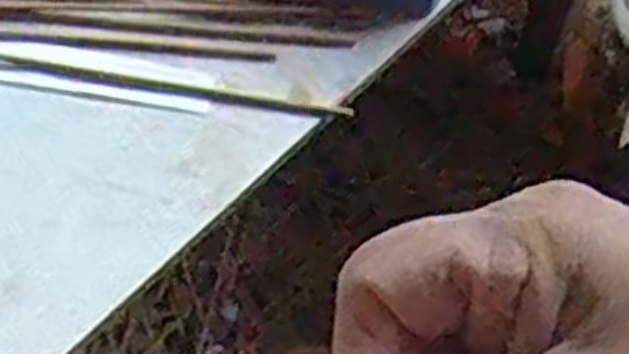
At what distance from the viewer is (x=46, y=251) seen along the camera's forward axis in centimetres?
41.5

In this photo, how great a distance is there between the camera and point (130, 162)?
43.5 cm

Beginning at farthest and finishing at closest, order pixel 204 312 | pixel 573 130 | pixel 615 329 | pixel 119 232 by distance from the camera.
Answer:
1. pixel 573 130
2. pixel 204 312
3. pixel 119 232
4. pixel 615 329

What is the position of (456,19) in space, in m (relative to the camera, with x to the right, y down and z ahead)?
(0.138, -0.153, 0.993)

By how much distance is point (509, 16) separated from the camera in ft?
3.280

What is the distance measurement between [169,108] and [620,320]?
0.293 meters

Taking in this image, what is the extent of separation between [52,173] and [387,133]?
498 millimetres

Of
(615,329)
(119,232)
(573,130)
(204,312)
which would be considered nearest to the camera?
(615,329)

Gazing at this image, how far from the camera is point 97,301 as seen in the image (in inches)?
16.03

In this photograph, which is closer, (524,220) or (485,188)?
(524,220)

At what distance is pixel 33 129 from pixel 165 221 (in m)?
0.073

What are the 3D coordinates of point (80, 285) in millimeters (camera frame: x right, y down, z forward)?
(-94, 44, 409)

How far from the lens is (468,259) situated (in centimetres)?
19.3

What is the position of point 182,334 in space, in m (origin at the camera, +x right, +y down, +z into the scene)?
(-0.111, 0.132, 0.853)

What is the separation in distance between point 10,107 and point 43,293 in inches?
3.54

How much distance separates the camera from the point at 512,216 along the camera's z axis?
0.637 feet

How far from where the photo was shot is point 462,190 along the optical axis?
89.4cm

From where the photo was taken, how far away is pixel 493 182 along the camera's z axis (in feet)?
2.926

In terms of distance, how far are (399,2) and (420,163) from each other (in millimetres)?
441

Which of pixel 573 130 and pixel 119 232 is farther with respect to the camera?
pixel 573 130

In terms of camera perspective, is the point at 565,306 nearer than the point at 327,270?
Yes

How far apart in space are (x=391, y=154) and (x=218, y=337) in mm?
219

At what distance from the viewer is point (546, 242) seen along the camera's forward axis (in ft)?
0.623
